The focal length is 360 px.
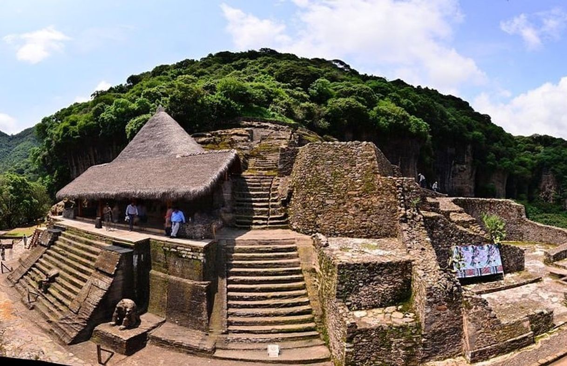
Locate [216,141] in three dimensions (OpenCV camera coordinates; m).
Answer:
(-3.83, -2.40, 20.86)

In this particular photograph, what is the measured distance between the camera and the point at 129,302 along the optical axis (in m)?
9.00

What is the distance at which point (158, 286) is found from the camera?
9781 millimetres

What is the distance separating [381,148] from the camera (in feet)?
110

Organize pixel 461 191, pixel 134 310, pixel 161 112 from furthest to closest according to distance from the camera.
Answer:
pixel 461 191 → pixel 161 112 → pixel 134 310

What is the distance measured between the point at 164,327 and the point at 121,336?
0.97 meters

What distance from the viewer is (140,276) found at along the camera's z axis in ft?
33.1

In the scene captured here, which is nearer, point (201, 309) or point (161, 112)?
point (201, 309)

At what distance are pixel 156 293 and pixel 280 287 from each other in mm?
3358

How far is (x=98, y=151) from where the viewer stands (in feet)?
107

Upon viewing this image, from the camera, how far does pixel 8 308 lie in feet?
36.4

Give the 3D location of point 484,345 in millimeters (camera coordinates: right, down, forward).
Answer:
(4401, 3570, 7977)

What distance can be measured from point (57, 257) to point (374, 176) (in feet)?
37.4

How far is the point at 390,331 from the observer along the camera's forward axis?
7.64 meters

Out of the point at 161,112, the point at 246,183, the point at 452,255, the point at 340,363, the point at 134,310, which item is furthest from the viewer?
the point at 161,112

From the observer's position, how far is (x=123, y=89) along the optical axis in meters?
43.5

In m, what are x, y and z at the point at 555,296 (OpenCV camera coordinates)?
(8.73, 3.67, 11.70)

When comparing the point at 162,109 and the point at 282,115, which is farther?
the point at 282,115

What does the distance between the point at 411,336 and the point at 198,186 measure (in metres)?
6.55

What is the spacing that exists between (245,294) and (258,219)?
393cm

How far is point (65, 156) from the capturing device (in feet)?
116

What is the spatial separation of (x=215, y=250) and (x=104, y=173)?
878 centimetres
